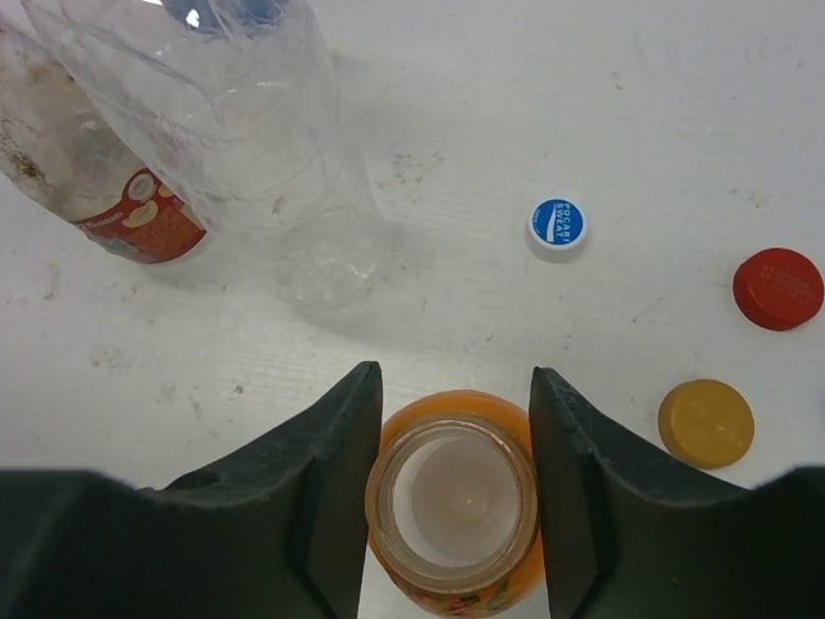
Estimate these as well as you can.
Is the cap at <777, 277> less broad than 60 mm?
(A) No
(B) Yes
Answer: (B) Yes
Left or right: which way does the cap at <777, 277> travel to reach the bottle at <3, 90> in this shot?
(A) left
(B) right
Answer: (A) left
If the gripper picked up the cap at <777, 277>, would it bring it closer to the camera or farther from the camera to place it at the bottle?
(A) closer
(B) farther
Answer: (A) closer
